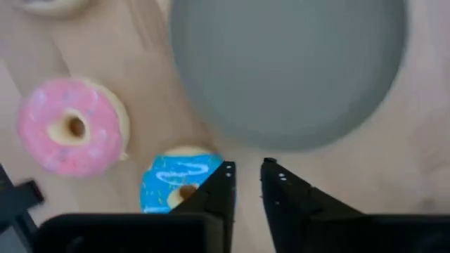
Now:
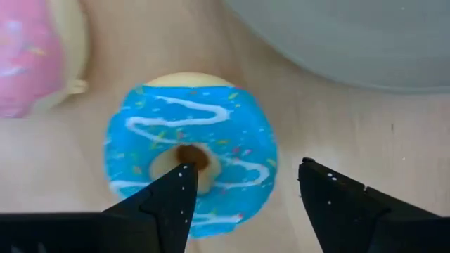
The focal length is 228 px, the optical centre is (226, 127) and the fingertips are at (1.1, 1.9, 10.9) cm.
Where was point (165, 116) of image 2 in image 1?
[177, 171]
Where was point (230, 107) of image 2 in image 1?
[209, 165]
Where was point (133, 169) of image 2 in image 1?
[159, 200]
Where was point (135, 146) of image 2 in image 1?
[160, 187]
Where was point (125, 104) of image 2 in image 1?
[154, 166]
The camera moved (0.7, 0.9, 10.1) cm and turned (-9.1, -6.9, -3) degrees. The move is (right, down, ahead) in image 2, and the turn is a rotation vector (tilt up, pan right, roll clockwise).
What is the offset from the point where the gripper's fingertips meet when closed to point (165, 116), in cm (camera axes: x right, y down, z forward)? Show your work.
Match in image 1: (177, 171)
Lens distortion: small
With the camera's turn undone = (177, 171) rotated by (9.1, 6.9, 3) degrees = (205, 132)
Shift in x = 205 - 165 = 40 px
Pixels from centre = 205 - 226 = -21 px
Depth = (focal length × move right - pixels from centre × move ahead) / shift = (228 × 0.7 - (-21) × 10.1) / 40 = (159.6 - (-212.1)) / 40 = 371.7 / 40 = 9.3 cm
Right of the camera = (x - centre x) × depth / focal length = (165 - 226) × 9.3 / 228 = -2.5 cm
Down from the camera = (y - centre y) × depth / focal length = (116 - 127) × 9.3 / 228 = -0.4 cm
From the fingertips = (right, down, depth) - fingertips = (-2.5, -0.4, 9.3) - (1.1, 1.9, 10.9) = (-3.6, -2.3, -1.6) cm
If I closed now, would that point be between the fingertips? no
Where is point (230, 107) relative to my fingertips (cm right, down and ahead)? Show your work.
Match in image 1: (209, 165)
Lens distortion: small
With the camera's turn undone = (209, 165) rotated by (9.1, 6.9, 3) degrees = (236, 128)
Shift in y = 128 - 107 = 21 px
Pixels from centre = 128 - 127 = 1 px
Depth = (focal length × move down - pixels from centre × move ahead) / shift = (228 × 0.9 - 1 × 10.1) / 21 = (205.2 - 10.1) / 21 = 195.1 / 21 = 9.3 cm
Right of the camera = (x - centre x) × depth / focal length = (230 - 226) × 9.3 / 228 = 0.2 cm
Down from the camera = (y - centre y) × depth / focal length = (107 - 127) × 9.3 / 228 = -0.8 cm
From the fingertips = (right, down, depth) - fingertips = (0.2, -0.8, 9.3) - (1.1, 1.9, 10.9) = (-0.9, -2.7, -1.6) cm
If I closed now, would that point be between the fingertips? no
